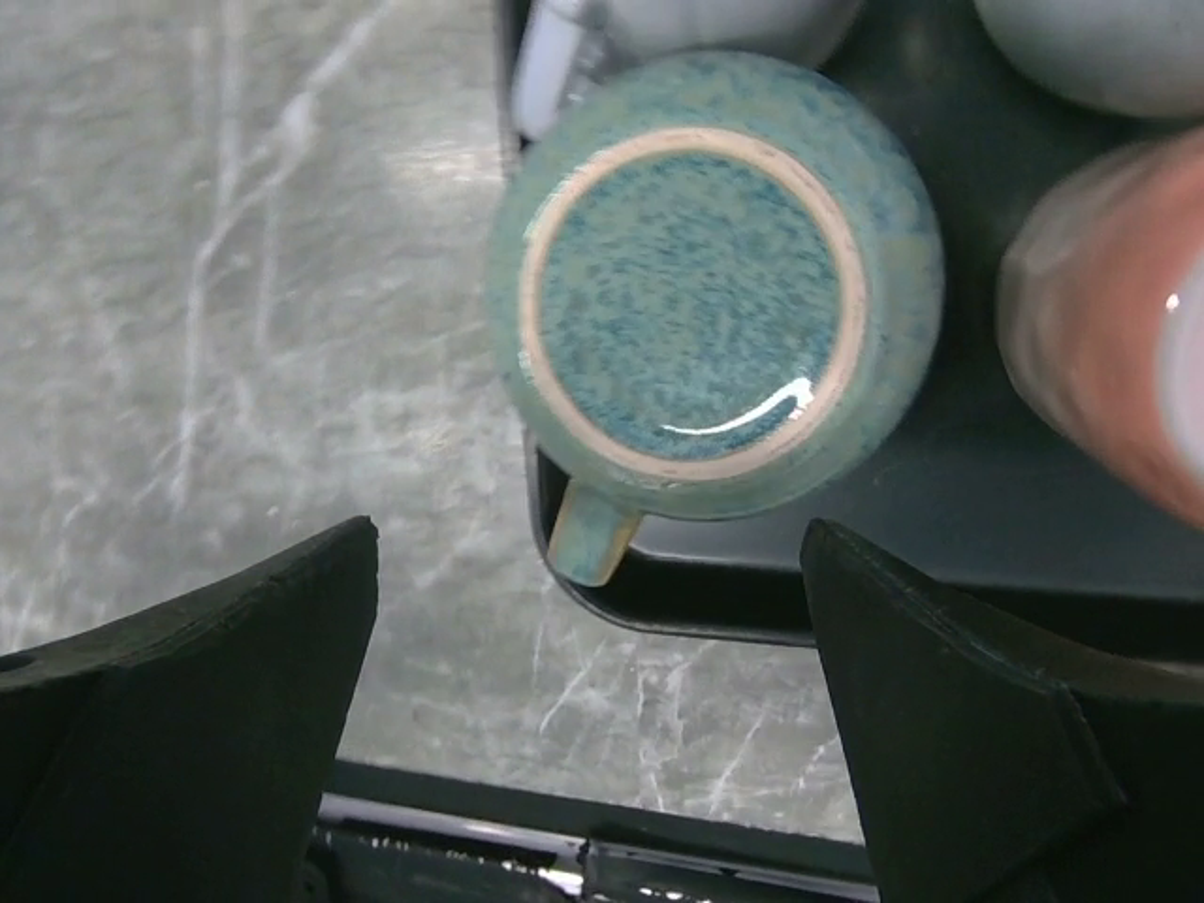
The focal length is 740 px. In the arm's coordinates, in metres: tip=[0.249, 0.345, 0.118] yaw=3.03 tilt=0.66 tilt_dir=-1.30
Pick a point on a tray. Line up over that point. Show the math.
Tray: at (975, 493)
Going straight down, the gripper lands at: (618, 506)
Error right in the image ≈ 0.089 m
Error up in the image ≈ -0.016 m
Image right, in the arm's axes = (cos(yaw), sin(yaw)) = (cos(3.03), sin(3.03)) = (-0.994, 0.111)
Image up, in the arm's axes = (-sin(yaw), cos(yaw)) = (-0.111, -0.994)
Move = error right * image right + error up * image up = 0.089 * (-0.994, 0.111) + (-0.016) * (-0.111, -0.994) = (-0.087, 0.026) m
Target = tip + move = (0.249, 0.345) + (-0.087, 0.026) = (0.162, 0.371) m
Distance to move = sqrt((-0.087)^2 + 0.026^2) = 0.091 m
Lined up already (within 0.02 m)? 0.091 >= 0.02, so no
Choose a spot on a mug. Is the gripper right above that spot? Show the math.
Mug: at (717, 277)
Going straight down, the gripper lands at: (618, 506)
Error right in the image ≈ 0.020 m
Error up in the image ≈ 0.052 m
Image right, in the arm's axes = (cos(yaw), sin(yaw)) = (cos(3.03), sin(3.03)) = (-0.994, 0.111)
Image up, in the arm's axes = (-sin(yaw), cos(yaw)) = (-0.111, -0.994)
Move = error right * image right + error up * image up = 0.020 * (-0.994, 0.111) + 0.052 * (-0.111, -0.994) = (-0.026, -0.049) m
Target = tip + move = (0.249, 0.345) + (-0.026, -0.049) = (0.223, 0.296) m
Distance to move = sqrt((-0.026)^2 + (-0.049)^2) = 0.055 m
Lined up (within 0.02 m)? 0.055 >= 0.02, so no
